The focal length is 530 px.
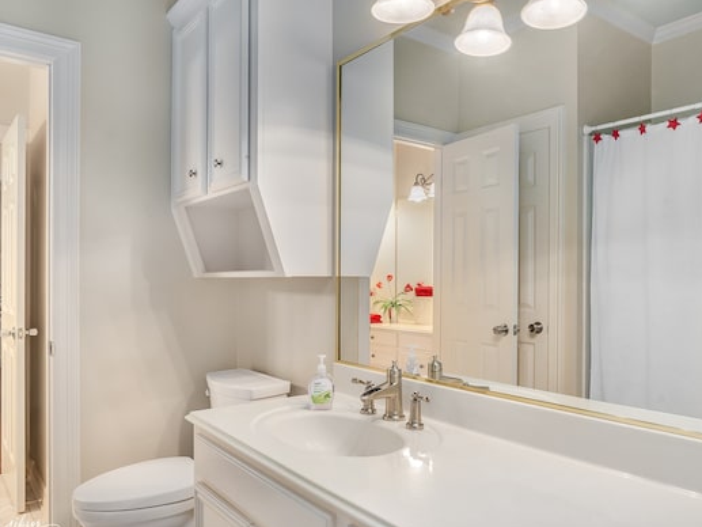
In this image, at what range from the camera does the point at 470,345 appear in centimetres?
148

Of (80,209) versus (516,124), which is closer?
(516,124)

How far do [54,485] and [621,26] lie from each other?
2.51m

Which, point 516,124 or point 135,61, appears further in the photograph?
point 135,61

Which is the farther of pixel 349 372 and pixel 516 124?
pixel 349 372

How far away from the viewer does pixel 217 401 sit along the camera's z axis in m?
2.29

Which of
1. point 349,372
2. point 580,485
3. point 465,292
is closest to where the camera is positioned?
point 580,485

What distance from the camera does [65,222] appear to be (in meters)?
2.17

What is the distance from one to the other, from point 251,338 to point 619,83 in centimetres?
189

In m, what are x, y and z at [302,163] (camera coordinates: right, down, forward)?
(-0.17, -0.36, 1.89)

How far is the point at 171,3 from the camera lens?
2.46 meters

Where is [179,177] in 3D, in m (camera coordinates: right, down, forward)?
(-0.75, -0.38, 2.34)

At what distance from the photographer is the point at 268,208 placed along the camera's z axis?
5.86ft

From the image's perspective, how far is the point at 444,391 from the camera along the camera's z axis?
1.48 meters

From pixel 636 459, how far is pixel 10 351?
297 centimetres

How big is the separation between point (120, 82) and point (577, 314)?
2107 millimetres

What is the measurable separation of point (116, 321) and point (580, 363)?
1.90m

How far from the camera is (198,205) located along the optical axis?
2.34 m

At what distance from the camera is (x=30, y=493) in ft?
9.55

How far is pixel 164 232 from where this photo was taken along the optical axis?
8.03 ft

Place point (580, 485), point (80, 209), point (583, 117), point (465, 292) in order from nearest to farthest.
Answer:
point (580, 485) → point (583, 117) → point (465, 292) → point (80, 209)

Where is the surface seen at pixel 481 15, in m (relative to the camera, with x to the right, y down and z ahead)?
(0.36, -0.68, 1.46)

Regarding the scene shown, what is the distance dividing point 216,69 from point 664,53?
153 centimetres
